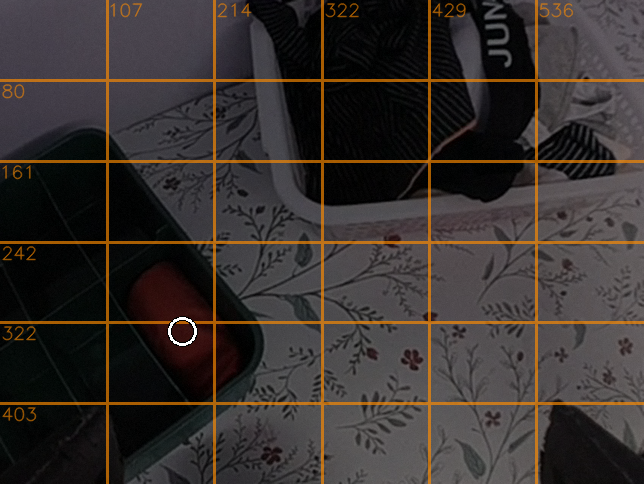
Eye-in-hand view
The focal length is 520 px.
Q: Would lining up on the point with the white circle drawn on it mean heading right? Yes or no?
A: No
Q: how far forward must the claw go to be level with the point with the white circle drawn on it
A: Approximately 18.9 cm
